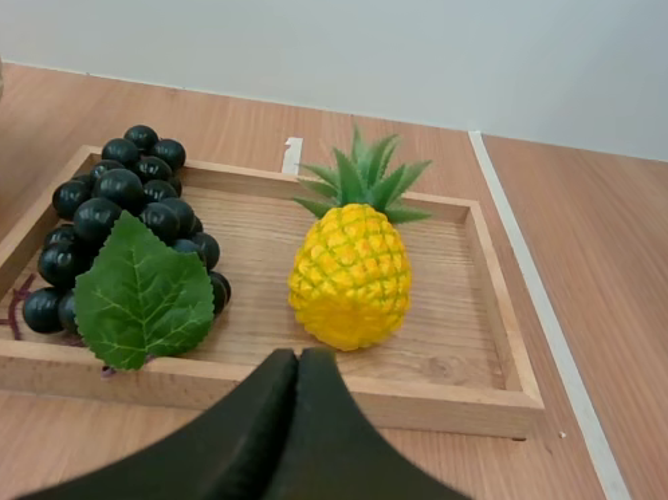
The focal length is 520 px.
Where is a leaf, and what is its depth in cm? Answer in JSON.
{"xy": [145, 294], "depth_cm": 21.0}
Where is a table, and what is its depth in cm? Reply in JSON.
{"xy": [653, 251], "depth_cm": 38.9}
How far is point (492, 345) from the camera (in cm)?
27.7
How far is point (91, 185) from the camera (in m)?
0.266
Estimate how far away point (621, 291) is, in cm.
34.5
